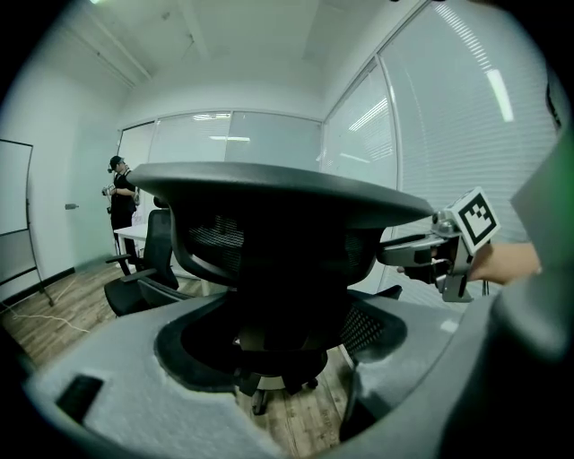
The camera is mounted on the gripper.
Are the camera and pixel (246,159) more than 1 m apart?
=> yes
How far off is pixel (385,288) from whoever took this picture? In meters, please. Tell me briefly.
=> Depth: 0.65 m.
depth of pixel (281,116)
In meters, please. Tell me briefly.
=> About 1.55 m from the camera.
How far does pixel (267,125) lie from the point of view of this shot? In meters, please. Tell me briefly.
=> Around 1.55 m.
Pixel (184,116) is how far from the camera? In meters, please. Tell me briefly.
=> Around 1.33 m.
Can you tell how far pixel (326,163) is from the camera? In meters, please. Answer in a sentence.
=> I'd say 1.53 m.
